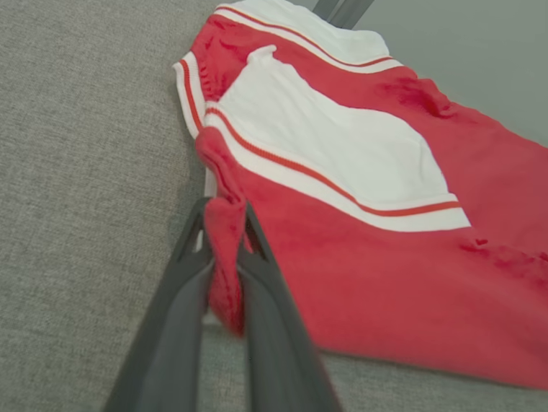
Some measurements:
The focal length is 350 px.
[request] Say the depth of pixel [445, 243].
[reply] About 21.6 centimeters.
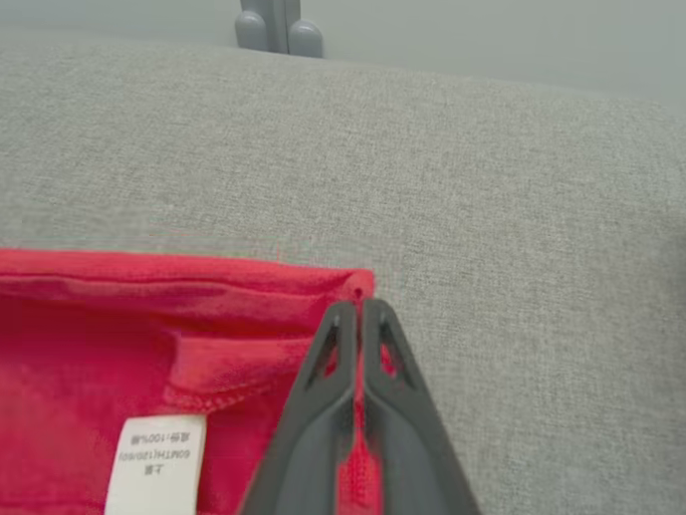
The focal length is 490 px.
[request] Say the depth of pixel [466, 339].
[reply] About 18.7 centimeters.
